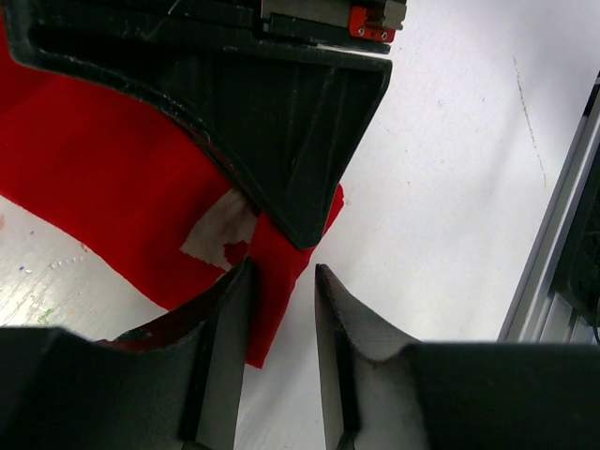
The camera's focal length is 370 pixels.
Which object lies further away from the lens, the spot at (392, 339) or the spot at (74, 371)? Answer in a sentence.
It would be the spot at (392, 339).
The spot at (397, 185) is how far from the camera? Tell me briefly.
About 0.21 meters.
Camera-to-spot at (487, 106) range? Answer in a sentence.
I'd say 0.25 meters.
